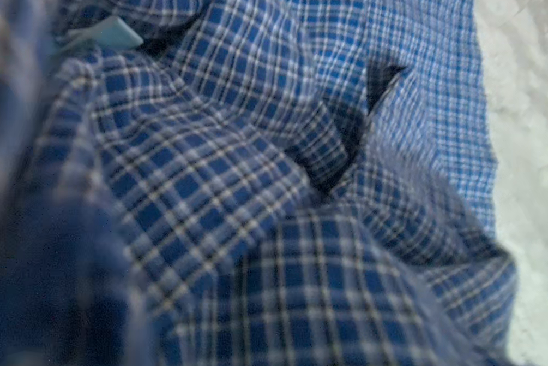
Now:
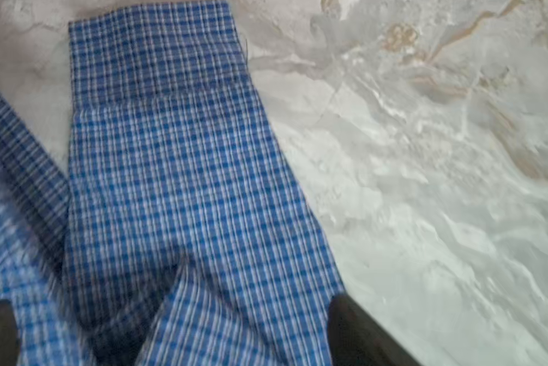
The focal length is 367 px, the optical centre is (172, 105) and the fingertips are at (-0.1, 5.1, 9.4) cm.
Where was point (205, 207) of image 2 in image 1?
[417, 38]
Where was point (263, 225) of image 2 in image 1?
[446, 79]
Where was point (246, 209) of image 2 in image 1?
[439, 59]
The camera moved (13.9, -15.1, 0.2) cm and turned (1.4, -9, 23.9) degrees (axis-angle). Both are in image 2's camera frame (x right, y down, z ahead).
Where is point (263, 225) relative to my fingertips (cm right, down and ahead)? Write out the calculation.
Match in image 1: (446, 79)
Lens distortion: small
Corrected for the turn = (446, 79) rotated by (-1.4, 9, -23.9) degrees = (506, -51)
Parallax in y = -51 − 225 = -276 px
Pixels from centre = -51 − 105 = -156 px
Depth = (focal length × move down − pixels from centre × move ahead) ÷ parallax = (367 × (-15.1) − (-156) × 0.2) ÷ (-276) = (-5541.7 − (-31.2)) ÷ (-276) = -5510.5 ÷ (-276) = 20.0 cm
Right of the camera ≈ 5.0 cm
Down from the camera ≈ 6.1 cm
From the fingertips = (right, down, depth) − fingertips = (5.0, 6.1, 20.0) − (-0.1, 5.1, 9.4) = (5.1, 1.0, 10.6) cm
Between the fingers? no
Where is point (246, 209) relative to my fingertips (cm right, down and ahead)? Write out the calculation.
Match in image 1: (439, 59)
Lens distortion: small
Corrected for the turn = (439, 59) rotated by (-1.4, 9, -23.9) degrees = (487, -68)
Parallax in y = -68 − 209 = -277 px
Pixels from centre = -68 − 105 = -173 px
Depth = (focal length × move down − pixels from centre × move ahead) ÷ parallax = (367 × (-15.1) − (-173) × 0.2) ÷ (-277) = (-5541.7 − (-34.6)) ÷ (-277) = -5507.1 ÷ (-277) = 19.9 cm
Right of the camera ≈ 4.0 cm
Down from the camera ≈ 5.3 cm
From the fingertips = (right, down, depth) − fingertips = (4.0, 5.3, 19.9) − (-0.1, 5.1, 9.4) = (4.1, 0.2, 10.5) cm
Between the fingers? no
